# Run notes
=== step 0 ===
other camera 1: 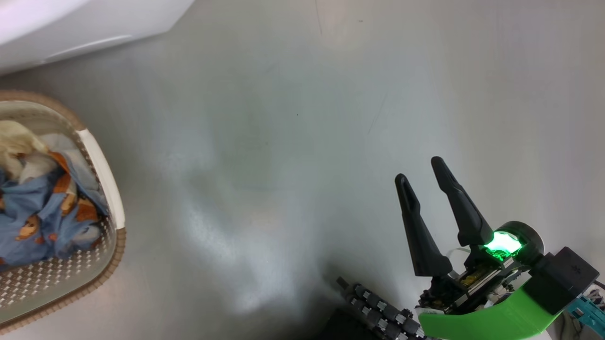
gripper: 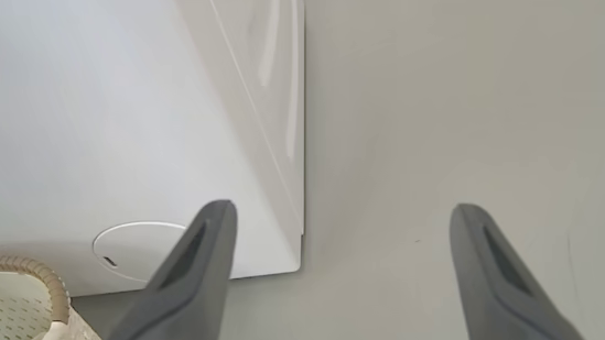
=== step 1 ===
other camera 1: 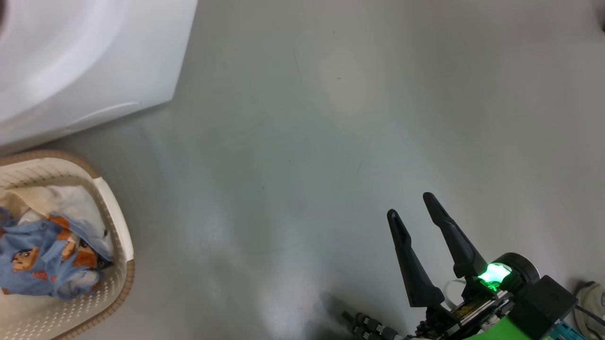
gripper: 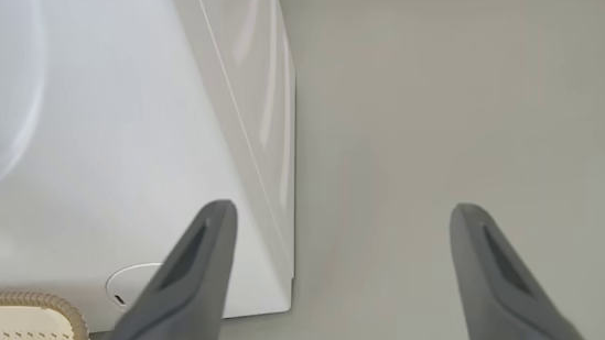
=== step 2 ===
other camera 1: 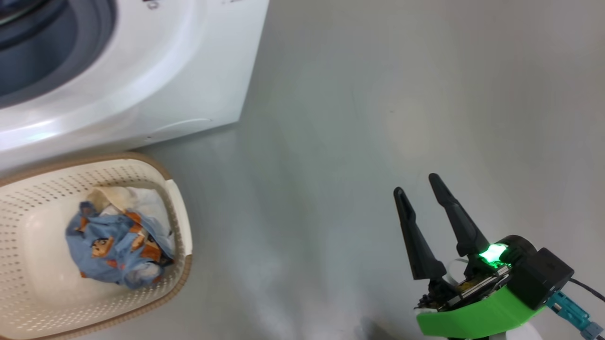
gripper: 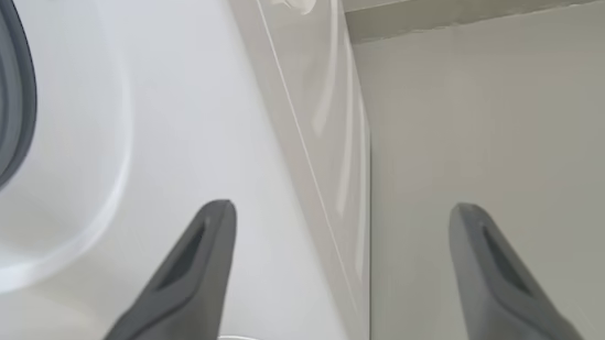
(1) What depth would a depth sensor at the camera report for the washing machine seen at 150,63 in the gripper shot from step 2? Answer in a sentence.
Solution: From where the picture was taken, the washing machine seen at 150,63 in the gripper shot from step 2 is about 294 millimeters away.
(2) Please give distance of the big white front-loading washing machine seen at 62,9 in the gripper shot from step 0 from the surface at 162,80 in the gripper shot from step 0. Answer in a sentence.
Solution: The distance of the big white front-loading washing machine seen at 62,9 in the gripper shot from step 0 from the surface at 162,80 in the gripper shot from step 0 is about 61 millimeters.
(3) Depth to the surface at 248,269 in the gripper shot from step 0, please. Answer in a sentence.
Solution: Relative to the camera, the surface at 248,269 in the gripper shot from step 0 sits at a depth of 479 millimeters.
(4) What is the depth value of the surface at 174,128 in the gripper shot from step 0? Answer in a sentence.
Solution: The surface at 174,128 in the gripper shot from step 0 lies at roughly 331 millimeters from the camera.
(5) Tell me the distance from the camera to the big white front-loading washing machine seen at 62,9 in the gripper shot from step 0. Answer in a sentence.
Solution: Seen from the camera, the big white front-loading washing machine seen at 62,9 in the gripper shot from step 0 lies at a depth of 261 millimeters.
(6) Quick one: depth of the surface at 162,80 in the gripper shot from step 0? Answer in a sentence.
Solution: The scene depth at the surface at 162,80 in the gripper shot from step 0 is 299 millimeters.
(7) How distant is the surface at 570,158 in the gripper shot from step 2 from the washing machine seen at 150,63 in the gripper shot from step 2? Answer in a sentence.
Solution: The surface at 570,158 in the gripper shot from step 2 lies at a distance from the washing machine seen at 150,63 in the gripper shot from step 2 of about 587 millimeters.
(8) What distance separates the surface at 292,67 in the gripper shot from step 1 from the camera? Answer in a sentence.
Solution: The camera sees the surface at 292,67 in the gripper shot from step 1 at a depth of 789 millimeters.
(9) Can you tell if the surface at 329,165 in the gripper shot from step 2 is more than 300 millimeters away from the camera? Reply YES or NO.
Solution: YES
